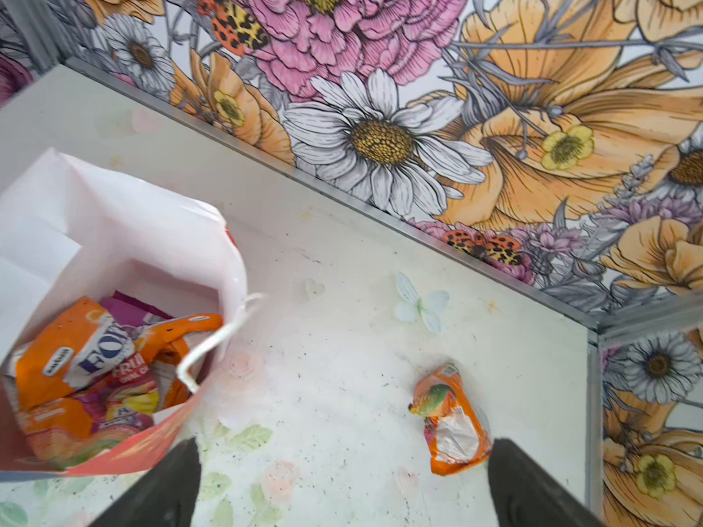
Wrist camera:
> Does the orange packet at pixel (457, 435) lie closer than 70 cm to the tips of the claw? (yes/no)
yes
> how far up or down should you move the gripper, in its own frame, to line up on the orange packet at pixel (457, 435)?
down by 29.9 cm
